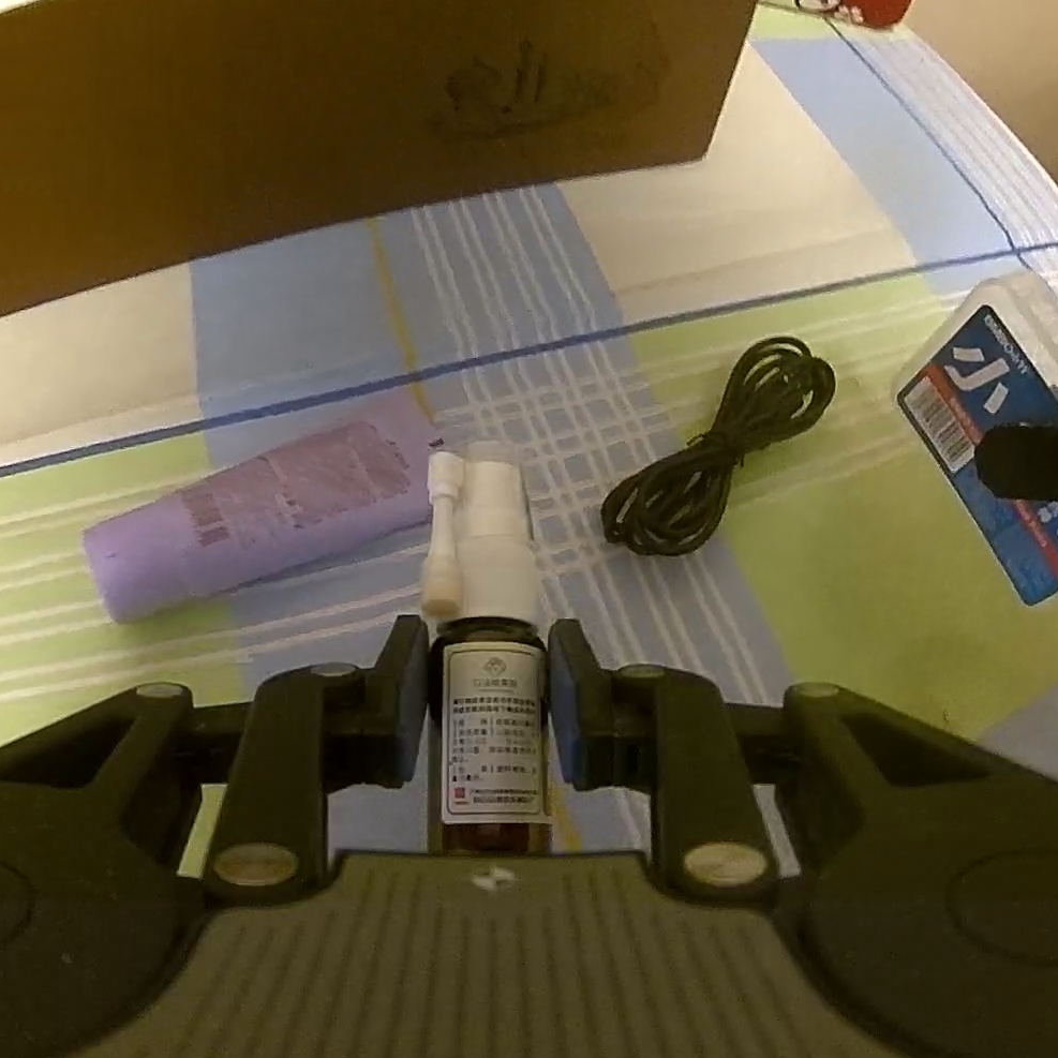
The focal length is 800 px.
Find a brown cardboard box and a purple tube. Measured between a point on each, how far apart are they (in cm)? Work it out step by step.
Brown cardboard box: at (4, 124), depth ≈ 19.2 cm
Purple tube: at (343, 488), depth ≈ 21.9 cm
Offset in the image plane ≈ 14.9 cm
Depth offset = 21.9 - 19.2 = 2.7 cm
Total distance = sqrt(offset in the image plane^2 + depth offset^2) = sqrt(14.9^2 + 2.7^2) = 15.1 cm
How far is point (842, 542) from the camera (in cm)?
23.9
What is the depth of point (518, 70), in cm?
25.1
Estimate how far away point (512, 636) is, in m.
0.142
